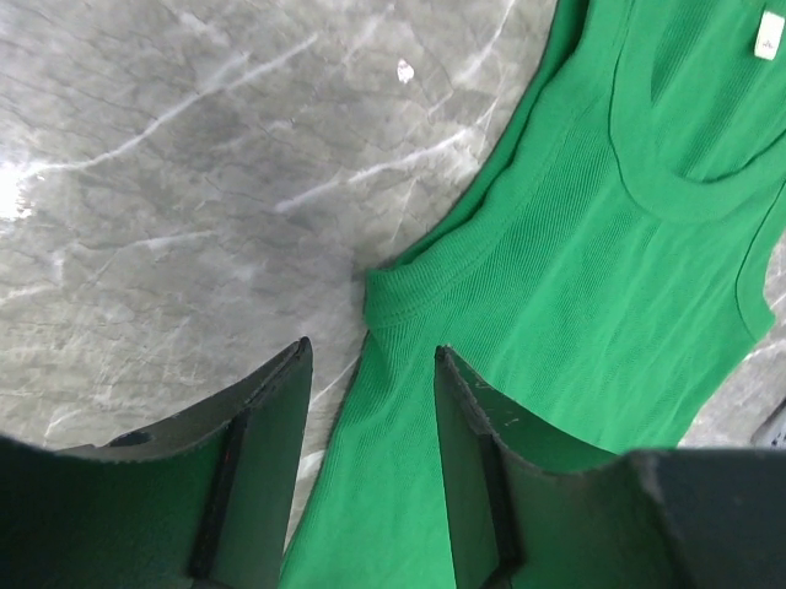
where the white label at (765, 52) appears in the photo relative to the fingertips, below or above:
above
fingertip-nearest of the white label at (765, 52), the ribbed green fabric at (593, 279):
the ribbed green fabric
